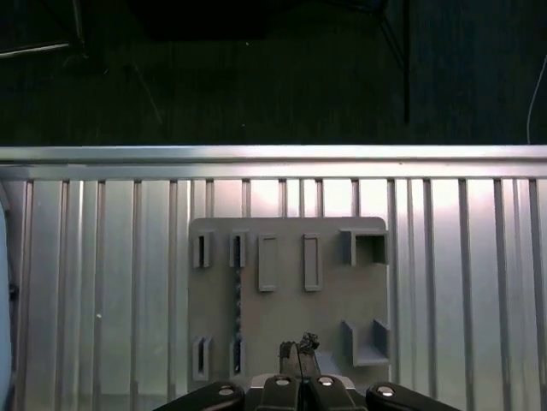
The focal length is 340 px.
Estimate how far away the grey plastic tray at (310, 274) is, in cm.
35.7
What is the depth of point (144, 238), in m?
0.365
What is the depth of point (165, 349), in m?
0.358
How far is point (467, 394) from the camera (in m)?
0.358
